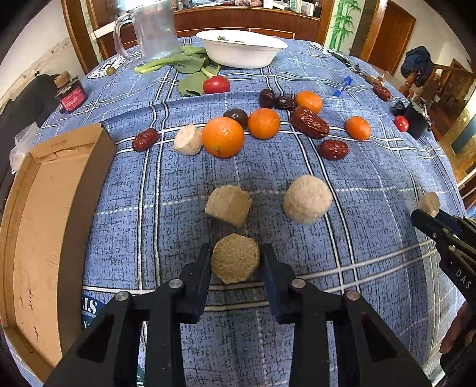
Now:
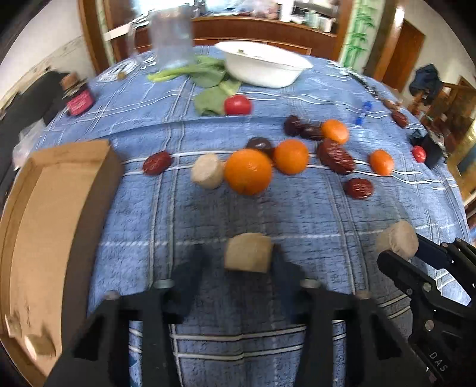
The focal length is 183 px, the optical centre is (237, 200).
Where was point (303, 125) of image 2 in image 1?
[278, 97]
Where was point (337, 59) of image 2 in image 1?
[322, 42]
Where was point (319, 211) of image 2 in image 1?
[293, 170]
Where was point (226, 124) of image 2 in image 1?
[206, 102]
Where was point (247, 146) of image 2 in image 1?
[223, 116]
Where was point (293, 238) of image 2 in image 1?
[268, 193]
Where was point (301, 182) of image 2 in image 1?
[275, 145]
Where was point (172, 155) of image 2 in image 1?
[158, 132]
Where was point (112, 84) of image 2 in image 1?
[103, 79]
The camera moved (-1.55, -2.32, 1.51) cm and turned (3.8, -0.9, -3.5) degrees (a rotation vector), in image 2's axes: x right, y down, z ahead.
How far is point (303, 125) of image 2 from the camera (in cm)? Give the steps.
Same point in image 1: (278, 97)
Lens distortion: too large to triangulate
Depth ~ 17.6 cm
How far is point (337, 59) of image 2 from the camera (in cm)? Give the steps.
Same point in image 1: (322, 42)
Lens distortion: too large to triangulate
Depth ~ 57.0 cm
